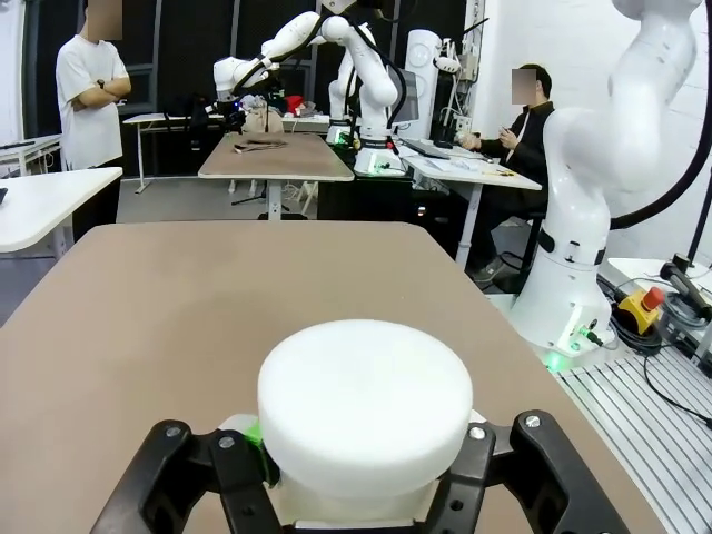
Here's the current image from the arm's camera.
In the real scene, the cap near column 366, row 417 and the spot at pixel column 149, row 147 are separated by 469.4 centimetres, point to point.
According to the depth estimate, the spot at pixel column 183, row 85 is 358.2 centimetres from the camera.
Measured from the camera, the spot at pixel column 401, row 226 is 70.5 centimetres away.
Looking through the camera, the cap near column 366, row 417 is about 8.2 centimetres away.
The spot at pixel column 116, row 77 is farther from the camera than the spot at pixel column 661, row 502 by 143.6 centimetres.
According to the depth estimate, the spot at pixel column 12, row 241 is 54.7 centimetres from the camera.
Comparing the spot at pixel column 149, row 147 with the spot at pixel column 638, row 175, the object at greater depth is the spot at pixel column 149, row 147.
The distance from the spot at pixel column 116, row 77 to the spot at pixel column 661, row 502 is 263.5 centimetres.
